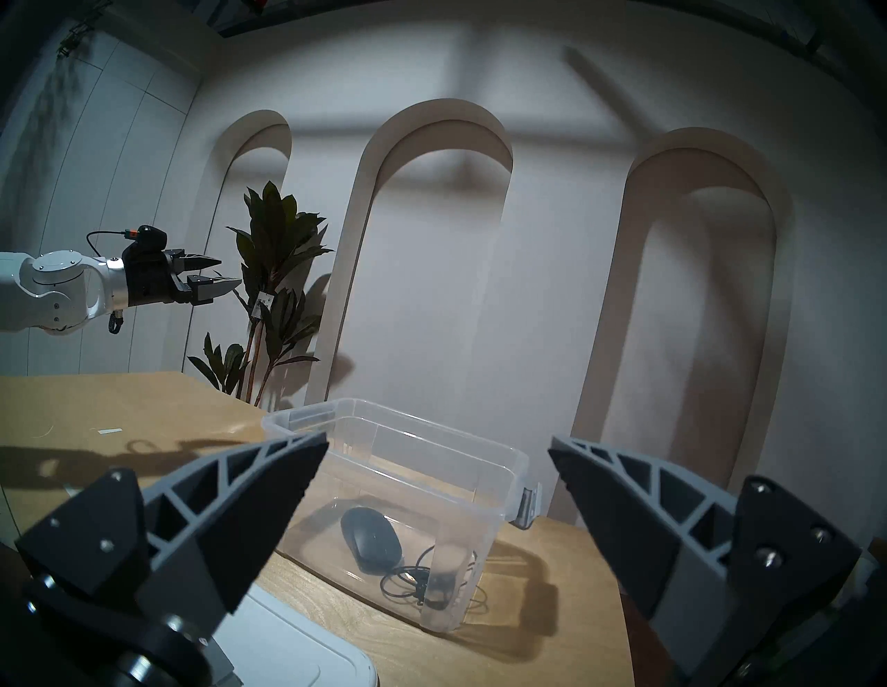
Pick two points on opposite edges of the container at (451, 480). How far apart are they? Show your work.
Real span ≈ 23.5 cm
Edge pixels: (349, 591), (406, 414)
Span in pixels = √((406 - 349)² + (591 - 414)²) = 186 px
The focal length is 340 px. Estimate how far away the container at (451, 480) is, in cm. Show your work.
Distance from the camera = focal length × real span / span in pixels = 340 × 23.5 / 186 = 43.0 cm
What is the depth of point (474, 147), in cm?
172.2
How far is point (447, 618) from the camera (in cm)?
29.5
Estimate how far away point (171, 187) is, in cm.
220.1
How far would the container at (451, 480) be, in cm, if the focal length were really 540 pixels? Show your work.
Distance from the camera = focal length × real span / span in pixels = 540 × 23.5 / 186 = 68.2 cm
